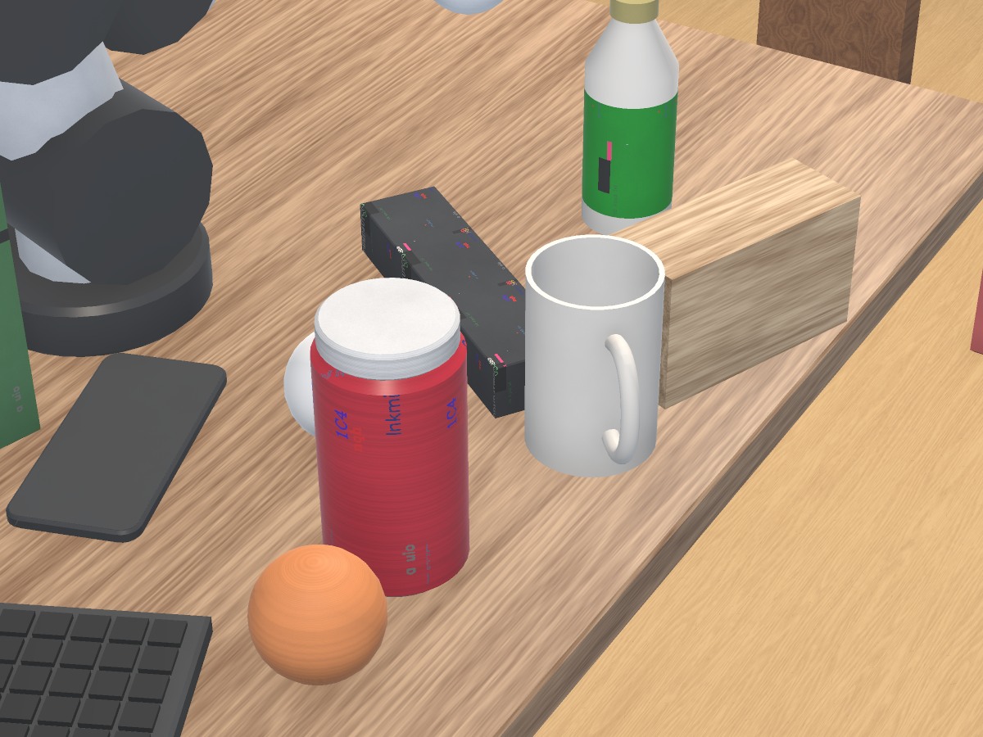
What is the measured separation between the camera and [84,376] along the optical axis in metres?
1.204

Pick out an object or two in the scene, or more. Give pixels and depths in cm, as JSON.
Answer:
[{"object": "ball", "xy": [317, 614], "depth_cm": 95.3}, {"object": "phone", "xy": [118, 448], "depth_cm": 113.4}]

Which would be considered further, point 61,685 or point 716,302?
point 716,302

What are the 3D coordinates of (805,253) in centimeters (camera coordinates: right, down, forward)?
(18.1, -6.6, 118.8)

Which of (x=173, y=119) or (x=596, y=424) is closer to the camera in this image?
(x=596, y=424)

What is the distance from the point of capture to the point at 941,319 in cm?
256.6

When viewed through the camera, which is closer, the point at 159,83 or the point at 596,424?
the point at 596,424

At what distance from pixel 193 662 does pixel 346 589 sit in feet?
0.292

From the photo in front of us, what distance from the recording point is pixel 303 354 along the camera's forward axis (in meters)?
1.119

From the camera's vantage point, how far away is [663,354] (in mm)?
1156

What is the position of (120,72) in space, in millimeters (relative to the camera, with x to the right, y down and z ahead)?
(-273, -218, 1518)

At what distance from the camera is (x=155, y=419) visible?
115.5 cm

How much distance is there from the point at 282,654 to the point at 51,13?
0.372 metres

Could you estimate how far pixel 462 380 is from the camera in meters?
0.991

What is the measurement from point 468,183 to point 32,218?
329 mm

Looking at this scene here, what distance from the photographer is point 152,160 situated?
46.54 inches

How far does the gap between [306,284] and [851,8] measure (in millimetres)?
1785

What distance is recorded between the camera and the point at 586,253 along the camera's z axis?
1.124 metres
